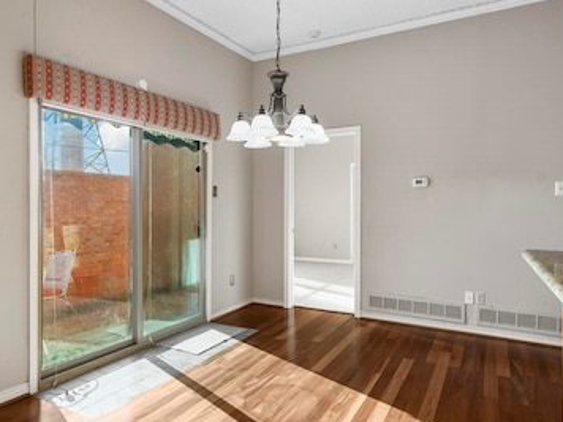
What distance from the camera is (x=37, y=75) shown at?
8.73 feet

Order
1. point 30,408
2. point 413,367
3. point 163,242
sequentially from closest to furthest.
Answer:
1. point 30,408
2. point 413,367
3. point 163,242

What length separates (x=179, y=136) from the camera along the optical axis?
4020mm

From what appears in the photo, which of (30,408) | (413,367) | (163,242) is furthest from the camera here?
(163,242)

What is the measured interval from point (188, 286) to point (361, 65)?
3.06 m

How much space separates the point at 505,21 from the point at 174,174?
3.49 m

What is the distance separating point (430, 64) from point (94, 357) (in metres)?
4.16

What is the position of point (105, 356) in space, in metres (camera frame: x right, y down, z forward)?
(-1.44, 1.18, 3.28)

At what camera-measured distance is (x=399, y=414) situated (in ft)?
8.31

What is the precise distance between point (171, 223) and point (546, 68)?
377cm

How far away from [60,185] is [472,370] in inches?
135

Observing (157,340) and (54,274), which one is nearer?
(54,274)

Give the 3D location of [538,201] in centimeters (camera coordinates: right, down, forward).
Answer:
(236, -9, 378)

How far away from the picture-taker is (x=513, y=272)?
12.7 ft

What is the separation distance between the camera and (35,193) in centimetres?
274

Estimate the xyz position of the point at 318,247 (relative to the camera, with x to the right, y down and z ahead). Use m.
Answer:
(0.84, 0.83, 9.34)

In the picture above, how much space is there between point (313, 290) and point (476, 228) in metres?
2.71

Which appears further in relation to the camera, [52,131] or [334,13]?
[334,13]

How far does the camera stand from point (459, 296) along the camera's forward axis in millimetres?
4099

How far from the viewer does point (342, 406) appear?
2.62 m

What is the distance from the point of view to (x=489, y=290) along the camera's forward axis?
397 cm

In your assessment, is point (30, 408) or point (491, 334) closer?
point (30, 408)

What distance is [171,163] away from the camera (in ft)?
13.0
